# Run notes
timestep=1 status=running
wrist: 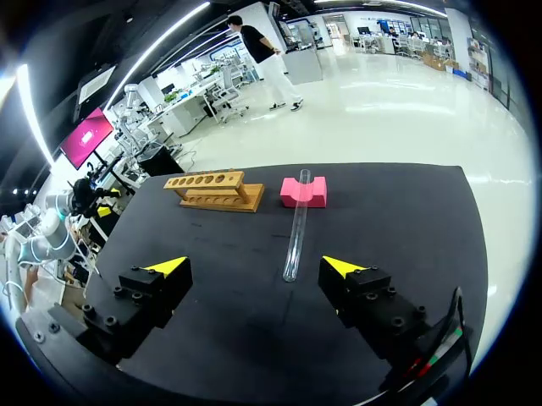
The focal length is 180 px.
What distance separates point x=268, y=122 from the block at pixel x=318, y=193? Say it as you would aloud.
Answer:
two hundred thirty-four centimetres
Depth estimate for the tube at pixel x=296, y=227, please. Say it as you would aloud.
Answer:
thirty centimetres
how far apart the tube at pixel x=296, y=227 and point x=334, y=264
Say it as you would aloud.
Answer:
twenty-one centimetres
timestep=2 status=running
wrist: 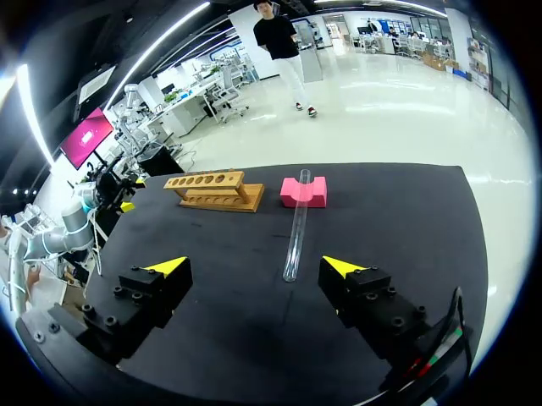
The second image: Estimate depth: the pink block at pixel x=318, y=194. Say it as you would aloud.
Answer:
twenty-nine centimetres
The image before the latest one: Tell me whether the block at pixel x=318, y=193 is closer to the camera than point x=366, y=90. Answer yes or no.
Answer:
yes
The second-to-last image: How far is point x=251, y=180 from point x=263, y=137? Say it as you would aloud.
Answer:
one hundred eighty-five centimetres
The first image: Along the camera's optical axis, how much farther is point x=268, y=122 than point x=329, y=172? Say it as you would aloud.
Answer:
two hundred two centimetres
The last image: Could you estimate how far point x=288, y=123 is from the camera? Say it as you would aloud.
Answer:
two hundred seventeen centimetres
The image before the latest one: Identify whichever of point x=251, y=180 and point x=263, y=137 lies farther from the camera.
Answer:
point x=263, y=137
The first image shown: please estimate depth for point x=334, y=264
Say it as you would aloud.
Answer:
nine centimetres
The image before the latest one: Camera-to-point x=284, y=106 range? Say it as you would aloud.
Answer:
two hundred fifty-eight centimetres
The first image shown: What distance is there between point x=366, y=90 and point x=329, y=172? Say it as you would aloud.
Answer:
two hundred eighty-seven centimetres
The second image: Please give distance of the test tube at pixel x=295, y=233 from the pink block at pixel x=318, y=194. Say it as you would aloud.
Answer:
eight centimetres
